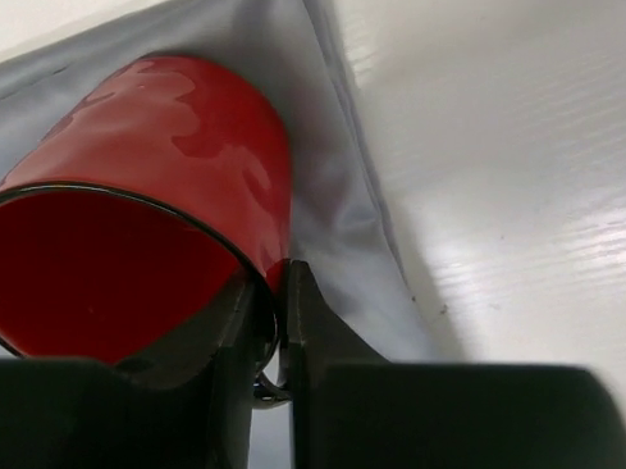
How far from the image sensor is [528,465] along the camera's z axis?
3.0 cm

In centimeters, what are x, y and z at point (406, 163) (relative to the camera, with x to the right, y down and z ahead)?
(3.6, -2.7, 19.3)

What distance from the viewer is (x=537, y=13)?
161 mm

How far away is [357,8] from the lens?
172 millimetres

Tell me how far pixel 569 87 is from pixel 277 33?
0.10 m

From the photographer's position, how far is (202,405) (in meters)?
0.07

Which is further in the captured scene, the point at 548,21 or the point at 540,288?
the point at 540,288

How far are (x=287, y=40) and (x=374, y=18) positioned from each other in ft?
0.11

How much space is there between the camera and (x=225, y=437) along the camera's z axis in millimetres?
88

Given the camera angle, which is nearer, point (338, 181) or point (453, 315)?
point (338, 181)

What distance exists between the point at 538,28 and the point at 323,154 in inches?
3.34

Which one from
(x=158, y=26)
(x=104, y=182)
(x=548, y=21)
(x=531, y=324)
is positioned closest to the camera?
(x=104, y=182)

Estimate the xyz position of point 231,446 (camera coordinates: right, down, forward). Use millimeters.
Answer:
(-16, 40, 96)

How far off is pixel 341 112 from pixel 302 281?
3.44 inches

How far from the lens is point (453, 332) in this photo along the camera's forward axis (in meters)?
0.22

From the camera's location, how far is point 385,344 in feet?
0.73

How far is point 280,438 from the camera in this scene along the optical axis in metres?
0.27
